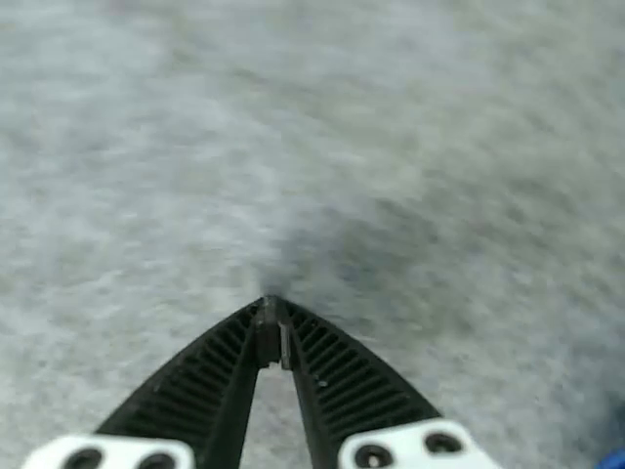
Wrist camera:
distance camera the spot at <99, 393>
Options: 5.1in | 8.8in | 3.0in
5.1in
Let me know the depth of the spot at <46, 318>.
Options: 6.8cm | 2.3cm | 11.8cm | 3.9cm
11.8cm
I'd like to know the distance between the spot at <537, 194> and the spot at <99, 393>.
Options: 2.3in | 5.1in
5.1in
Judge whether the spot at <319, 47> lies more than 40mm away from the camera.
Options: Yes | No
Yes
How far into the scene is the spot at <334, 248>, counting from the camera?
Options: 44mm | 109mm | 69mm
109mm
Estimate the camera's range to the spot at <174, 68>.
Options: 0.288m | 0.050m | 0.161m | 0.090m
0.090m
